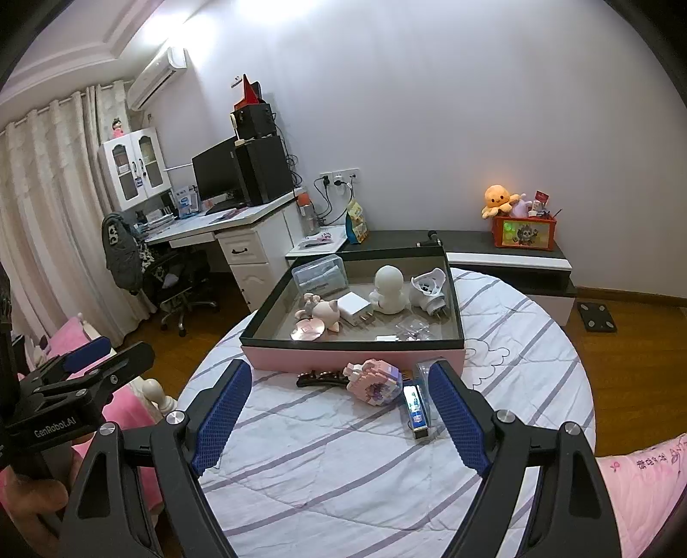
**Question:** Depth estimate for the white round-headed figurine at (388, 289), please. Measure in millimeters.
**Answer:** 365 mm

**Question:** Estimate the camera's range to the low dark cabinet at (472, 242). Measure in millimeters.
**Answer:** 1186 mm

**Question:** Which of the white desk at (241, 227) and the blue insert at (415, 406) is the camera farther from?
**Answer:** the white desk

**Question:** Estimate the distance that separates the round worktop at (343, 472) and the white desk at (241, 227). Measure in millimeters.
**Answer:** 1250 mm

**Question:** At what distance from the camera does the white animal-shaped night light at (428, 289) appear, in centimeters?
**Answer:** 38.1 cm

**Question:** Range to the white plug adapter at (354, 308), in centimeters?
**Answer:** 38.5 cm

